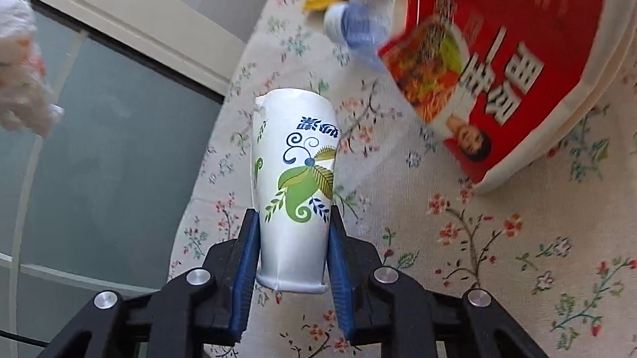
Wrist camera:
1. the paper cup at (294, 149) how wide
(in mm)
Probably around 29 millimetres.
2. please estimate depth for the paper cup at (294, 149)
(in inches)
4.3 inches from the camera.
